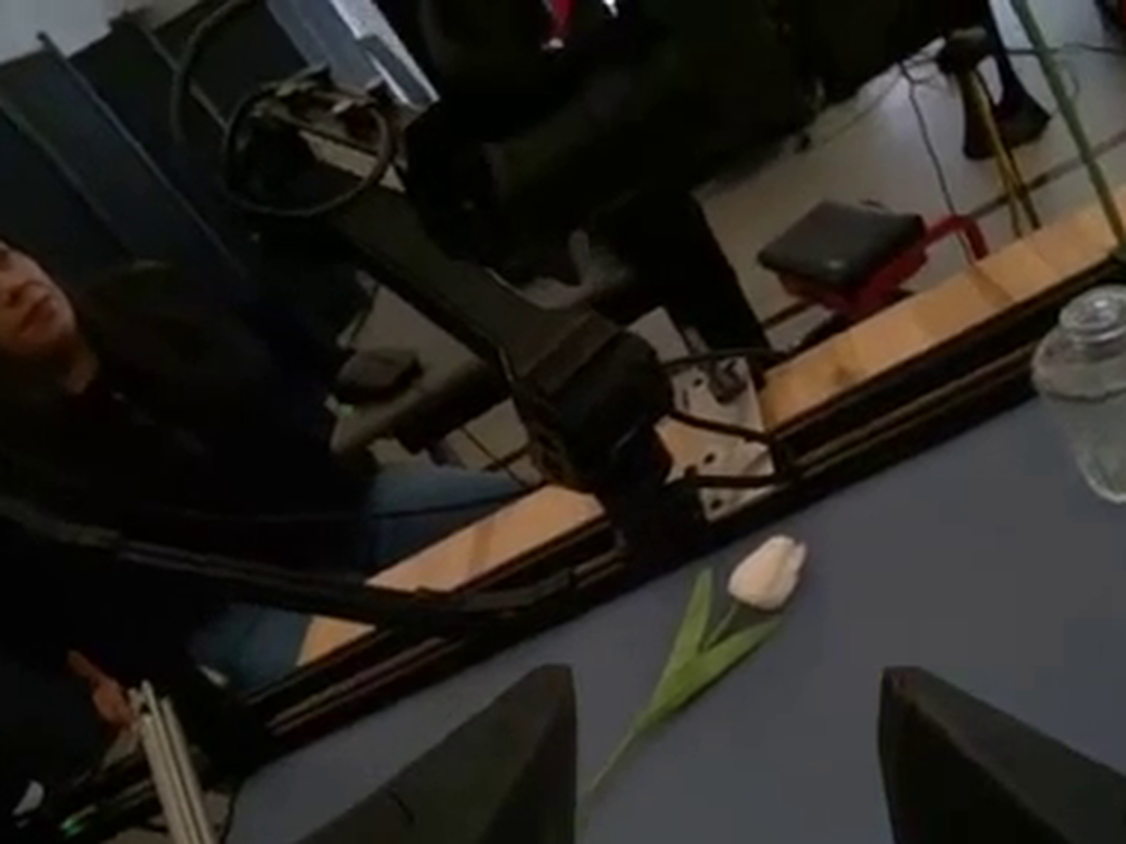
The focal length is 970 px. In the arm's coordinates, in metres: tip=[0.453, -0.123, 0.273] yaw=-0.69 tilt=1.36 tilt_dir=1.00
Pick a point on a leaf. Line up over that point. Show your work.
Leaf: pixel (726, 655)
Where the gripper would land: below the picture
Error right in the picture: about -0.106 m
Error up in the picture: about 0.317 m
Picture right, in the arm's axes = (cos(yaw), sin(yaw)) = (cos(-0.69), sin(-0.69)) = (0.771, -0.637)
Picture up, in the arm's axes = (-sin(yaw), cos(yaw)) = (0.637, 0.771)
Move = error right * picture right + error up * picture up = -0.106 * (0.771, -0.637) + 0.317 * (0.637, 0.771) = (0.120, 0.312) m
Goal = tip + move = (0.453, -0.123) + (0.120, 0.312) = (0.573, 0.189) m
Distance to move = sqrt(0.120^2 + 0.312^2) = 0.334 m
Already lined up (within 0.02 m)? 0.334 >= 0.02, so no
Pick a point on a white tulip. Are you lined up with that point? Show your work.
White tulip: pixel (765, 580)
Where the gripper would land: below the picture
Error right in the picture: about -0.072 m
Error up in the picture: about 0.341 m
Picture right, in the arm's axes = (cos(yaw), sin(yaw)) = (cos(-0.69), sin(-0.69)) = (0.771, -0.637)
Picture up, in the arm's axes = (-sin(yaw), cos(yaw)) = (0.637, 0.771)
Move = error right * picture right + error up * picture up = -0.072 * (0.771, -0.637) + 0.341 * (0.637, 0.771) = (0.162, 0.309) m
Goal = tip + move = (0.453, -0.123) + (0.162, 0.309) = (0.615, 0.186) m
Distance to move = sqrt(0.162^2 + 0.309^2) = 0.349 m
Lined up (within 0.02 m)? 0.349 >= 0.02, so no
